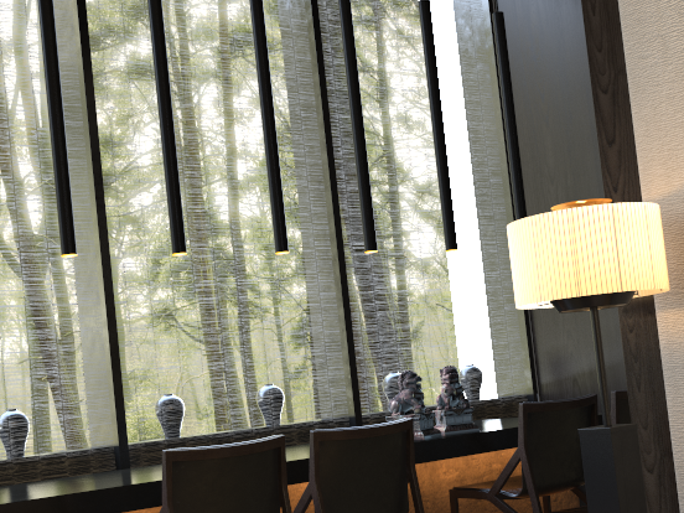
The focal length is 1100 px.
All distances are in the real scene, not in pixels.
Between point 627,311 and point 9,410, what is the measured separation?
333 cm

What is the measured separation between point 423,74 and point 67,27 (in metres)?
19.9

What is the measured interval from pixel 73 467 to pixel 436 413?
183cm

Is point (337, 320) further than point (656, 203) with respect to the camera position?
Yes

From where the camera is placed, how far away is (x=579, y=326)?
6996 mm

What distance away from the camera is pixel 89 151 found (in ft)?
18.5

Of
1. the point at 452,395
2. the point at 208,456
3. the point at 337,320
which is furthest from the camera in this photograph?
the point at 337,320

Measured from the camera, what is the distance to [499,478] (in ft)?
14.8

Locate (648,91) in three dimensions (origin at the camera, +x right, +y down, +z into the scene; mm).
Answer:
(804, -431, 2916)

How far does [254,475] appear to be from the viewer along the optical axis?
3.62 m

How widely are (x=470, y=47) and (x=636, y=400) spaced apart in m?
4.91

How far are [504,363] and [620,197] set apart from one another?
459 cm

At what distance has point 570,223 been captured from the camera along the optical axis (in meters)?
2.58

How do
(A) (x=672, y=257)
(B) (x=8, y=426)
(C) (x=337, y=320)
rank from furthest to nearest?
1. (C) (x=337, y=320)
2. (B) (x=8, y=426)
3. (A) (x=672, y=257)

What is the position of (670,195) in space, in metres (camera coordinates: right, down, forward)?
(0.85, -0.16, 2.86)

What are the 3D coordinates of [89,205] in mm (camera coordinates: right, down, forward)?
(-1296, -261, 5664)

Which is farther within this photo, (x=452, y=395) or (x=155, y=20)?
(x=452, y=395)

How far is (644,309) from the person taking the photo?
2.92 m

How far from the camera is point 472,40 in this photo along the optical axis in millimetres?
7701

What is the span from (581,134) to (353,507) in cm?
381

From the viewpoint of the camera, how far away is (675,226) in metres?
2.84

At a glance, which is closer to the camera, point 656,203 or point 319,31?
point 656,203

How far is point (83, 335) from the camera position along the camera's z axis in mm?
5510
